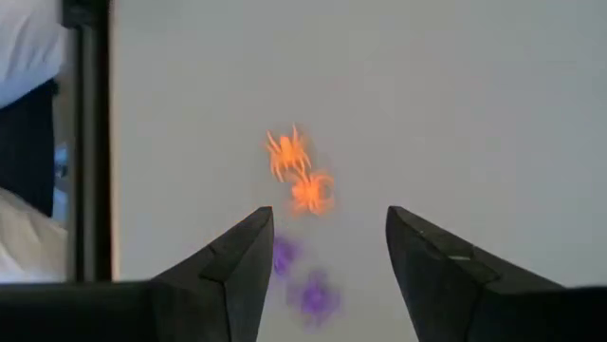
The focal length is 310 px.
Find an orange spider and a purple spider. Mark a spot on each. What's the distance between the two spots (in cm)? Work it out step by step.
Orange spider: pixel (287, 155), depth: about 19.6 cm
Purple spider: pixel (317, 297), depth: about 18.9 cm
Offset across the image: about 9.0 cm
Depth offset = 19.6 - 18.9 = 0.7 cm
Total distance = sqrt(offset across the image^2 + depth offset^2) = sqrt(9.0^2 + 0.7^2) = 9.0 cm
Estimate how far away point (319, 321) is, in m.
0.188
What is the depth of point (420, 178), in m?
0.190
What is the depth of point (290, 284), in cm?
19.1
